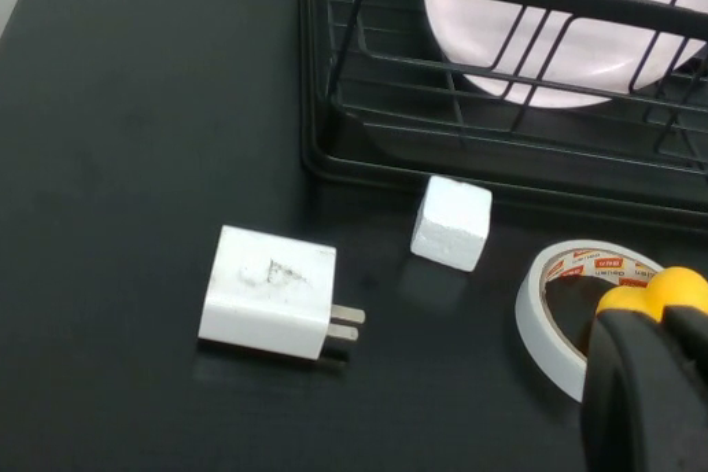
width of the small white cube @ (450, 233) in scene:
0.035 m
sensor-to-tape roll distance:
0.432 m
true width of the white charger @ (270, 286):
0.072 m
the small white cube @ (450, 233) vs the rack closest:
The small white cube
